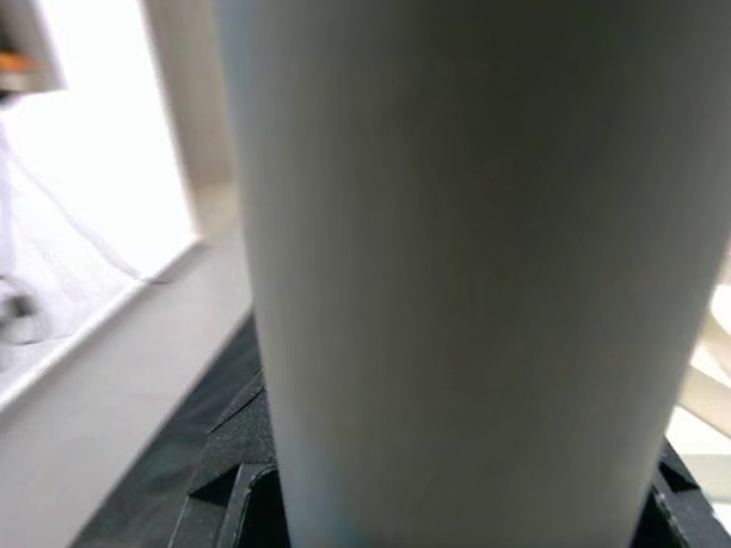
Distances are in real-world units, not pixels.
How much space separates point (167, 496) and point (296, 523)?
0.281 metres

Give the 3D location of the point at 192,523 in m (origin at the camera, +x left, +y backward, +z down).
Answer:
(0.023, -0.064, 0.033)

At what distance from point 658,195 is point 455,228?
18 millimetres

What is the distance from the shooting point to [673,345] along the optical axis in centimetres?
5.0

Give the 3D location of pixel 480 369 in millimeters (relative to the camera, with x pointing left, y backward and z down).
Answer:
(-12, -49, 10)

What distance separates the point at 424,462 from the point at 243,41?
4.7cm

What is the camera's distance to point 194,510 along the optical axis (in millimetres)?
65

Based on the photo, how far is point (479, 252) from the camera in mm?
43

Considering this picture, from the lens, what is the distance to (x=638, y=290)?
46 mm

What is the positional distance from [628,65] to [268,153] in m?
0.032

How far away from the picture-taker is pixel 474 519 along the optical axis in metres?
0.058

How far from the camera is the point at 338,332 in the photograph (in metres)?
0.051

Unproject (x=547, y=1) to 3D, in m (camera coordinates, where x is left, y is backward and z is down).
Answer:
(-0.013, -0.035, -0.020)

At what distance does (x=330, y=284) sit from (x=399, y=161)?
0.048ft

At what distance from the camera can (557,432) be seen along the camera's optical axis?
0.171 feet

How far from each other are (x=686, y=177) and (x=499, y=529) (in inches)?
1.75

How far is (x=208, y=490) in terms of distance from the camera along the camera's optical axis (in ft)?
0.221

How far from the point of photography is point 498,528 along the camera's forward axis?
59 mm
